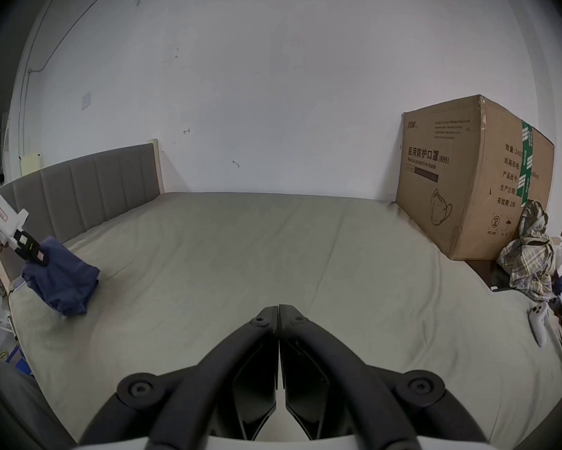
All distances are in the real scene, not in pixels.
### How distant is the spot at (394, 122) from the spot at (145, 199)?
1.528 meters

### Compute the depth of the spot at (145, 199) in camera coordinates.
1.056 meters

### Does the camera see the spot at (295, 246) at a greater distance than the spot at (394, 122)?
No

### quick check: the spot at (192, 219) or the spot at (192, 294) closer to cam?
The spot at (192, 294)

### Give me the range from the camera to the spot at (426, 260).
0.464 meters

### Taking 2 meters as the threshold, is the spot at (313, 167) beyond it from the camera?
No

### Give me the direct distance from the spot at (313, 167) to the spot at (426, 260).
0.734 meters

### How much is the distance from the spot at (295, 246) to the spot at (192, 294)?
0.307 meters

